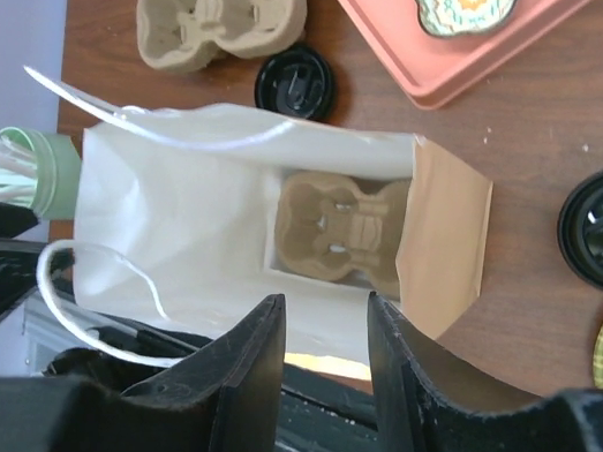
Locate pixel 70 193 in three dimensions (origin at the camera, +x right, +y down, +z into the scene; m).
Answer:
(-0.266, -0.038, 0.540)

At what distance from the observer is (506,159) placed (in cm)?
41.1

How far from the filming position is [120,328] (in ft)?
2.218

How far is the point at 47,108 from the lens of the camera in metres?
0.751

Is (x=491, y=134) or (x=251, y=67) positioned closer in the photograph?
(x=491, y=134)

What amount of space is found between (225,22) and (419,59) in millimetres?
211

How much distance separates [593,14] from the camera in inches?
14.76

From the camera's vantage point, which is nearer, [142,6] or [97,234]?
[97,234]

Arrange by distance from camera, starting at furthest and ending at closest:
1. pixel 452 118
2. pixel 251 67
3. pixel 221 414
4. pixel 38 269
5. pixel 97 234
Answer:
1. pixel 251 67
2. pixel 452 118
3. pixel 97 234
4. pixel 38 269
5. pixel 221 414

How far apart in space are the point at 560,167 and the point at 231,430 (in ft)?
1.341

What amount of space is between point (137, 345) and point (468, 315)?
0.467 m

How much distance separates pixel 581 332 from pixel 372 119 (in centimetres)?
28.5

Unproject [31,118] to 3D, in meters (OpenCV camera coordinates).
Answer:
(-0.422, -0.168, 0.737)

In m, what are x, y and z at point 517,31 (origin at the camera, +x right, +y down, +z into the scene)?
(0.182, -0.164, 0.376)

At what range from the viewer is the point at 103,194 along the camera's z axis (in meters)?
0.286

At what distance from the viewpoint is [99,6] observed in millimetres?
681

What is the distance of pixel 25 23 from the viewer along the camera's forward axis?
705mm

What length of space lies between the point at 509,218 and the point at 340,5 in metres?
0.286

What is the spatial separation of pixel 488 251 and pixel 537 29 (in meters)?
0.200

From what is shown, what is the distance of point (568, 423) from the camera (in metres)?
0.030

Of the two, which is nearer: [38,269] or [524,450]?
[524,450]

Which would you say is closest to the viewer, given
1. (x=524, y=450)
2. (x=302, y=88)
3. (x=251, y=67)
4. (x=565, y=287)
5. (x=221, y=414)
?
(x=524, y=450)

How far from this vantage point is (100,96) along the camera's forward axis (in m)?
0.685
